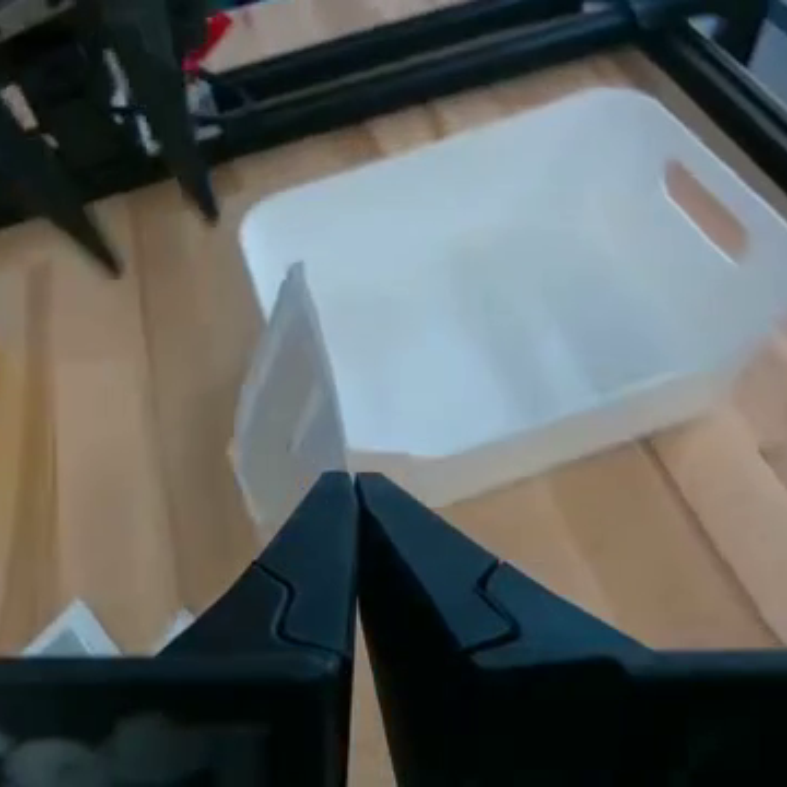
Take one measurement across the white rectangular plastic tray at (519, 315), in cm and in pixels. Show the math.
Physical span ≈ 15.0 cm
Edges: (450, 138), (557, 462)
Apparent span = √((557 - 450)² + (462 - 138)²) = 341 px
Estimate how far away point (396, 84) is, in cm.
46.0
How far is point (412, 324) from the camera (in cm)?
36.1
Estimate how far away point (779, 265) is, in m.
0.262
